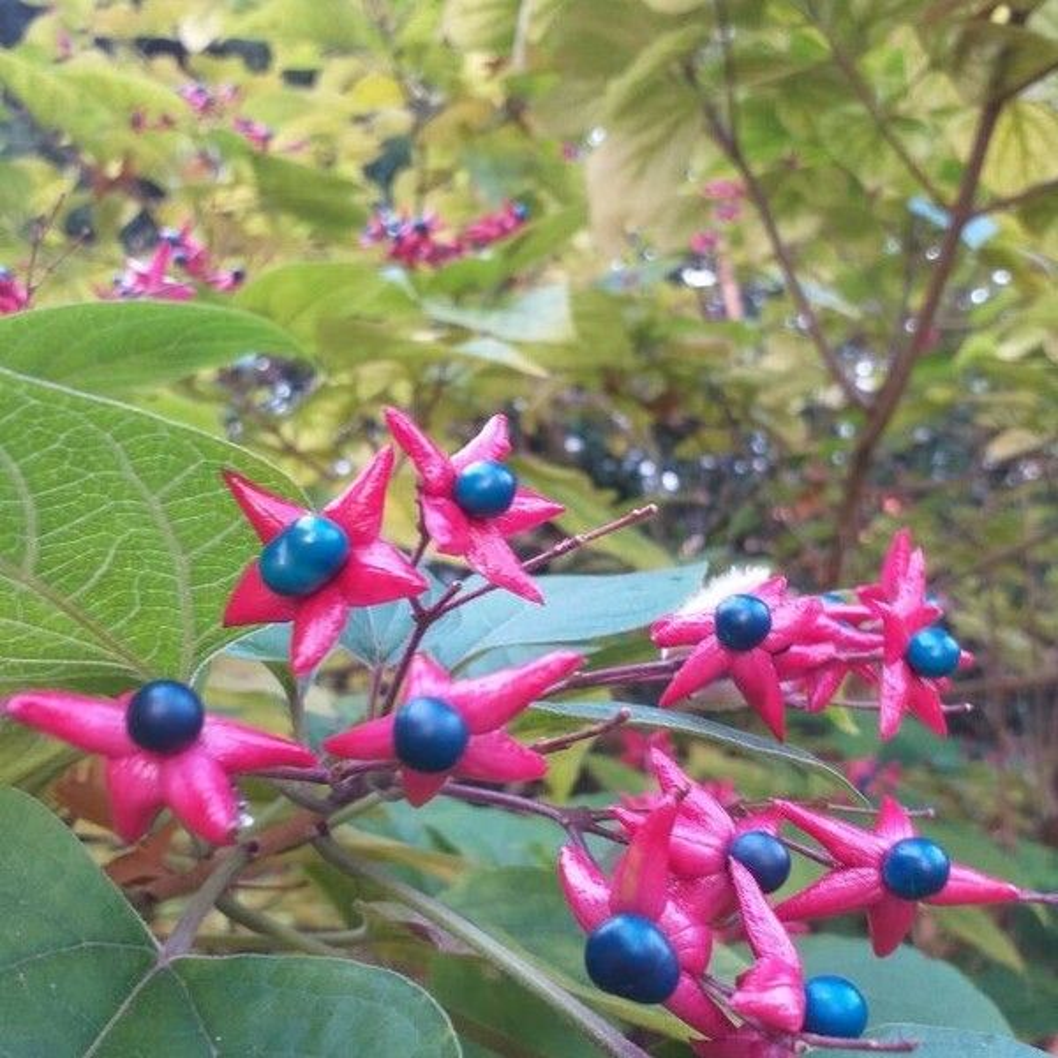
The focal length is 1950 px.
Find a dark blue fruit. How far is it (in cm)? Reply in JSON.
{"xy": [632, 960], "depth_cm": 16.7}
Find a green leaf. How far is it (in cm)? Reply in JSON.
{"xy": [695, 730], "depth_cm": 19.1}
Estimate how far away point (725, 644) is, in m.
0.196
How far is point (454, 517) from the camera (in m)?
0.185
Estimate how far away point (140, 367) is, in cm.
23.8
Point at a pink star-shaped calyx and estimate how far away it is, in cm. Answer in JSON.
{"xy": [473, 713], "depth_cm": 16.8}
